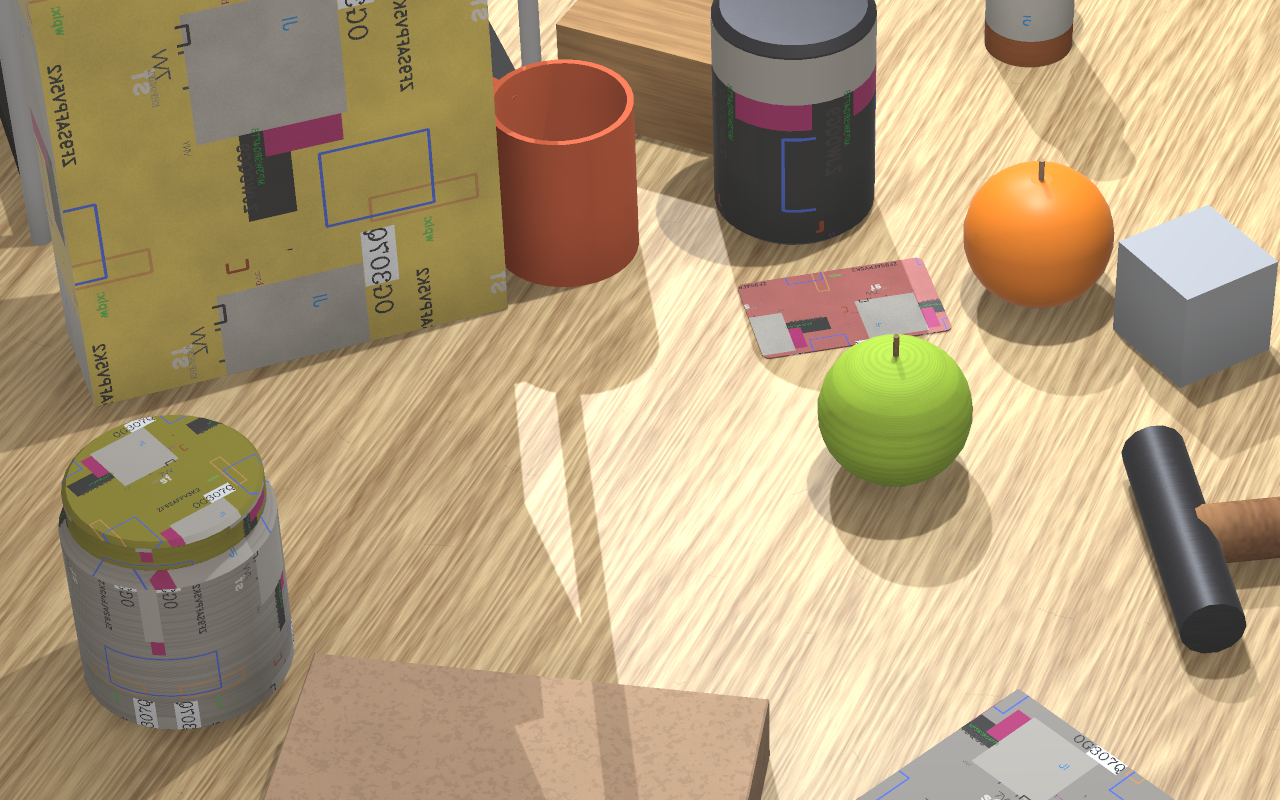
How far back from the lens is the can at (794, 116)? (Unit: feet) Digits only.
5.3
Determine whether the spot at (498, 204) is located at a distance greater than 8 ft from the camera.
nope
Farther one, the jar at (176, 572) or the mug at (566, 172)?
mug
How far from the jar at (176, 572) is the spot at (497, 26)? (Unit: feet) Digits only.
1.7
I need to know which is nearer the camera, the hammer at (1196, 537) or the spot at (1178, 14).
hammer at (1196, 537)
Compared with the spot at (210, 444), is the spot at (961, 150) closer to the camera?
nope
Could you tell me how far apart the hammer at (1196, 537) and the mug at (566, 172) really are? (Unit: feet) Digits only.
1.1
